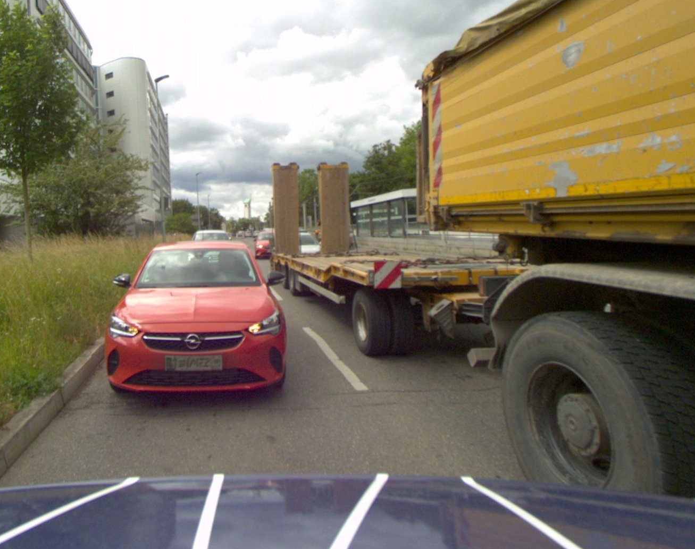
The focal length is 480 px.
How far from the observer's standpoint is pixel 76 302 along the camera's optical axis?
264 inches

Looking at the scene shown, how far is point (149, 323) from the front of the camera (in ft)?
13.4

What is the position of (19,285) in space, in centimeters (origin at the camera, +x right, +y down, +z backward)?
(-489, 22, -636)

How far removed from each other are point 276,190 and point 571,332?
11.7 meters

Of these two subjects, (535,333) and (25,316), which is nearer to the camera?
(535,333)

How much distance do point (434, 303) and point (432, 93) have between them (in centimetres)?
278

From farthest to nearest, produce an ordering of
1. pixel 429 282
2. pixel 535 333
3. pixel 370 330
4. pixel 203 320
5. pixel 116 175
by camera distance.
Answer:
1. pixel 116 175
2. pixel 429 282
3. pixel 370 330
4. pixel 203 320
5. pixel 535 333

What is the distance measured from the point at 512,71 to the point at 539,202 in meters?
0.70

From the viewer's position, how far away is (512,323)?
2986 millimetres

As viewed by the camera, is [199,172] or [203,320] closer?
[203,320]

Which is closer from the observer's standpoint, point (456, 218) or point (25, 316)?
point (456, 218)

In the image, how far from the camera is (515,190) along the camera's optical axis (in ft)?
9.17

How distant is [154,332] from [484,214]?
2697 millimetres

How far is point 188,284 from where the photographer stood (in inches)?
268

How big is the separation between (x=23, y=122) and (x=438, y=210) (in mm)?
9118

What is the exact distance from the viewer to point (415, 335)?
6072mm

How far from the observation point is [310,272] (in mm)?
8651

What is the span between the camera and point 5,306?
19.2ft

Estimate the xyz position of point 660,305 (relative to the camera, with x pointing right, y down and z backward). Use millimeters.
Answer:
(1346, 121, -2656)

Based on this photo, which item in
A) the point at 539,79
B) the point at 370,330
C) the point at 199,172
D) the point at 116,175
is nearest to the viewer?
the point at 539,79

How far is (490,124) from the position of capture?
2950 mm

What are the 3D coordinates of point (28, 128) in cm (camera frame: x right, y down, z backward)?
(-665, -305, -872)

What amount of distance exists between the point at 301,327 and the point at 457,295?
3.40 m
